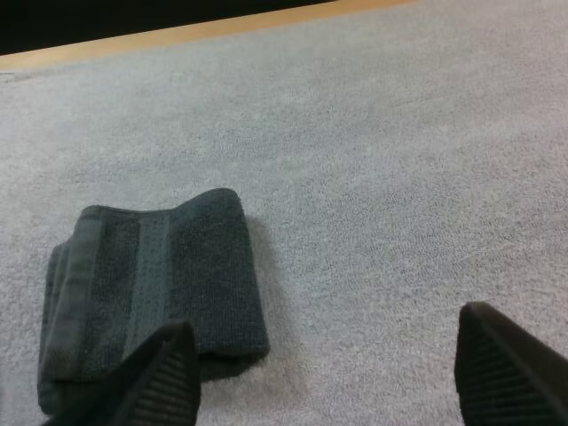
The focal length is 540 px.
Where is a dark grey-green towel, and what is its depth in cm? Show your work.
Pixel: (133, 272)
Edge pixels: (44, 315), (255, 276)
Span in pixels = √((255 - 44)² + (315 - 276)²) = 215 px
Actual span ≈ 12.9 cm
Depth = focal length × actual span / span in pixels = 540 × 12.9 / 215 = 32.4 cm
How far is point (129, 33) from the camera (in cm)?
60.3
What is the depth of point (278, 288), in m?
0.34
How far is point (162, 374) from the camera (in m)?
0.09
